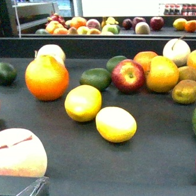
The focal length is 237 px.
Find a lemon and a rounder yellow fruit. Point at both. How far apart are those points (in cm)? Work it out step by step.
Lemon: pixel (116, 123), depth: about 38.7 cm
Rounder yellow fruit: pixel (83, 102), depth: about 44.4 cm
Offset across the image: about 7.7 cm
Depth offset = 44.4 - 38.7 = 5.7 cm
Straight-line distance = sqrt(offset across the image^2 + depth offset^2) = sqrt(7.7^2 + 5.7^2) = 9.6 cm
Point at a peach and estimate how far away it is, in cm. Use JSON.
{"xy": [13, 153], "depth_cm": 27.3}
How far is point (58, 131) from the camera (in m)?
0.441
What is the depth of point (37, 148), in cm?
29.7
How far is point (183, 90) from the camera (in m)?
0.530
